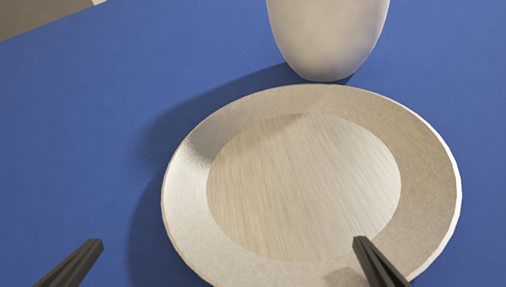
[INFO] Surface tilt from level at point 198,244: 27°
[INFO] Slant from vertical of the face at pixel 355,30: 6°
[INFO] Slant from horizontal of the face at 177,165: 30°
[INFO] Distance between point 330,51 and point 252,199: 0.109 m
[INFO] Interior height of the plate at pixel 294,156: 0.010 m
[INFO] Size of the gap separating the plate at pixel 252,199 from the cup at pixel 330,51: 0.013 m
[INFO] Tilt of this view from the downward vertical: 49°
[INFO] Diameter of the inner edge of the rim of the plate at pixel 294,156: 0.138 m
